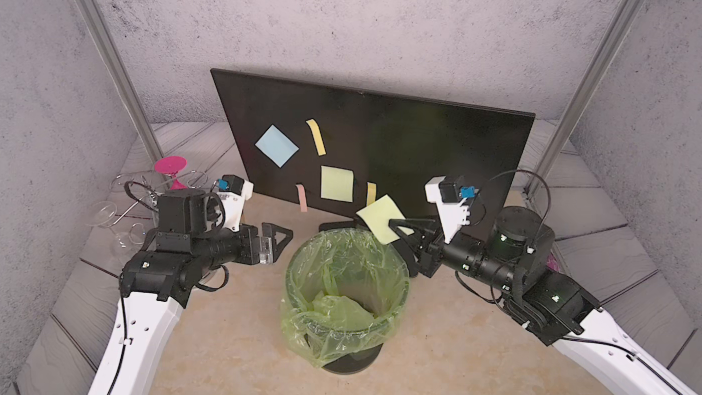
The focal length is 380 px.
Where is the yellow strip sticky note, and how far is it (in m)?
(320, 147), 0.772 m
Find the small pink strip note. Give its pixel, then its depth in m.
(303, 200), 0.932 m
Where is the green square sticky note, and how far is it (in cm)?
(337, 183), 82.9 cm
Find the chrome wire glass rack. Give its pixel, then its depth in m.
(131, 209), 0.802 m
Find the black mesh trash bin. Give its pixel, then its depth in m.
(345, 288), 0.884 m
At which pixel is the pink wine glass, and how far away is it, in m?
(171, 164), 0.910 m
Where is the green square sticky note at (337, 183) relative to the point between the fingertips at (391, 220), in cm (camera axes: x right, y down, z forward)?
-8.7, -8.0, 20.4
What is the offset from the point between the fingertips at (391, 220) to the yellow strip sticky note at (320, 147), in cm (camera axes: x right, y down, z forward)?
-12.1, -14.9, 14.8
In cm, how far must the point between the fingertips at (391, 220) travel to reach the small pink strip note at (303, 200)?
35.4
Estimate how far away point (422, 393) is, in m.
0.836
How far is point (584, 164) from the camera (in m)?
1.013
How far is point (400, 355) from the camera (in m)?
0.888
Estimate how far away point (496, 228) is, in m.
0.479
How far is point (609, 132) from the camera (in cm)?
92.2
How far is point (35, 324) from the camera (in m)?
0.694
